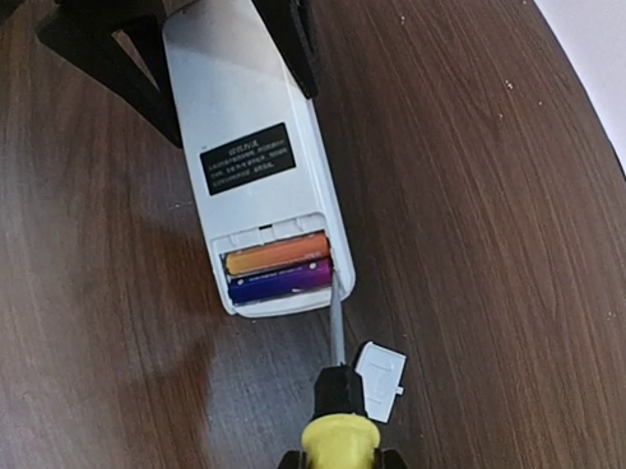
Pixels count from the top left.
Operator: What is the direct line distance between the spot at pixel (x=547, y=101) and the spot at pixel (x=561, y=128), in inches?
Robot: Best guess: 1.5 inches.
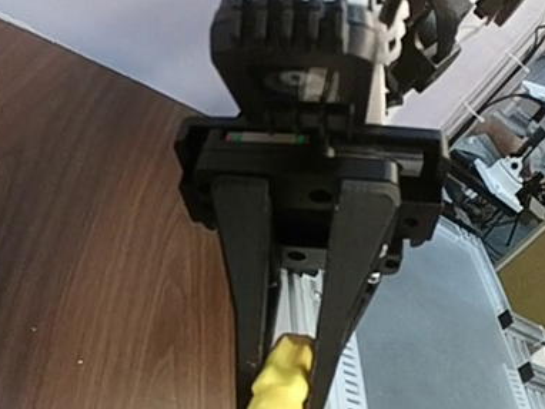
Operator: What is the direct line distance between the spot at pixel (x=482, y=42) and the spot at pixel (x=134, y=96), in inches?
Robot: Best guess: 20.3 inches.
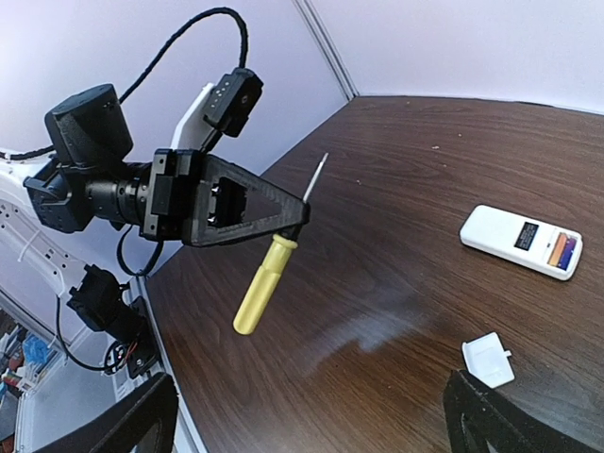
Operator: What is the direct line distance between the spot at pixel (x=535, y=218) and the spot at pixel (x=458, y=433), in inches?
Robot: Best guess: 12.4 inches.
